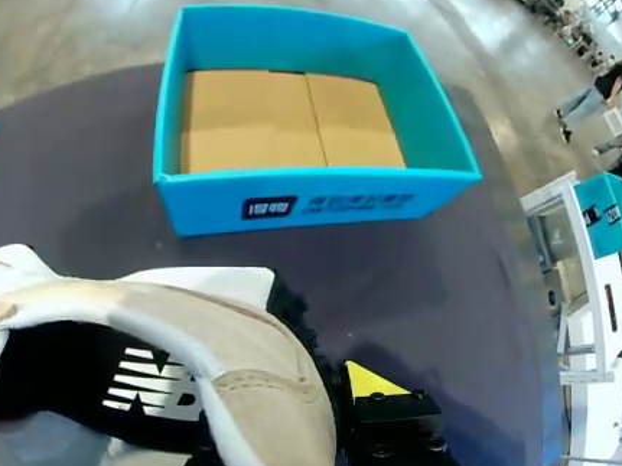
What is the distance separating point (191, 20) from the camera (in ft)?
1.10

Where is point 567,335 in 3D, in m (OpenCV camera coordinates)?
(1.307, 0.500, 1.068)

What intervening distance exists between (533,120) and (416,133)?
303.0 cm

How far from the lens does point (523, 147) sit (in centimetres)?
209.0

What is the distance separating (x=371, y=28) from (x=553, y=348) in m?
0.74

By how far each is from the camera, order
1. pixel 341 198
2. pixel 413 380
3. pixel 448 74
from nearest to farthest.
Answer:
1. pixel 341 198
2. pixel 413 380
3. pixel 448 74

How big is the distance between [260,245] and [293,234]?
4.7cm

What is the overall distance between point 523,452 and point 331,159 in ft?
2.23

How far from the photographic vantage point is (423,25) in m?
2.35

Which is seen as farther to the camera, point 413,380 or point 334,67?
point 334,67

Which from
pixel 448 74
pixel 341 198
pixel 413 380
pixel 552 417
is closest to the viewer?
pixel 341 198

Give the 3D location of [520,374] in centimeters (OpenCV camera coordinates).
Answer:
(39.6, 26.3, 42.9)

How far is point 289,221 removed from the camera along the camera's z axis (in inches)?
14.74

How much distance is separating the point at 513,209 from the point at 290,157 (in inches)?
19.06

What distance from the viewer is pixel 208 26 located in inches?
14.00

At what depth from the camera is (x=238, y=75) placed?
0.46 metres

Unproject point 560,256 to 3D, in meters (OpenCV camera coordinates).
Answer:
(1.077, 0.081, 0.986)

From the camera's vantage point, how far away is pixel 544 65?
329.0cm

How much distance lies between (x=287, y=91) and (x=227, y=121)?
0.399 ft

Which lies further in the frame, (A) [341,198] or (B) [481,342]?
(B) [481,342]

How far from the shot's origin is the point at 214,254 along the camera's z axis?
361 millimetres

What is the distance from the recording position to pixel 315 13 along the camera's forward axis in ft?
1.23
